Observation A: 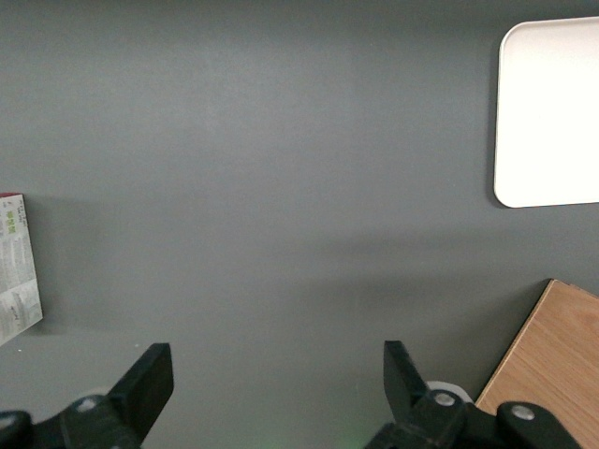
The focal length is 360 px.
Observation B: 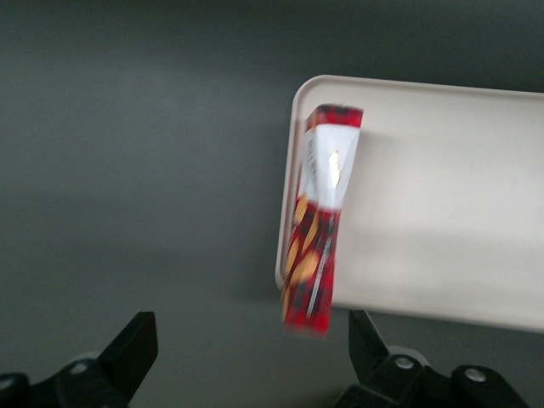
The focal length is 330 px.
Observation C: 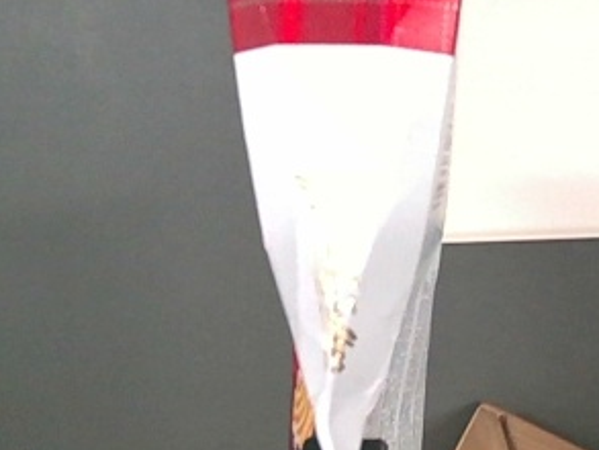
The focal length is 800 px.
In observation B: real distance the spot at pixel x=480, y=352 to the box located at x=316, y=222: 286 mm
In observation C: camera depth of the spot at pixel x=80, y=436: 636 mm
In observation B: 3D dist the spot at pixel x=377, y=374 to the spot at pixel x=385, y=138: 325 mm
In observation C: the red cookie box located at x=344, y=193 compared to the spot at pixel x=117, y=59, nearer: the red cookie box located at x=344, y=193
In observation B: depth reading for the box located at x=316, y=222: 314 mm
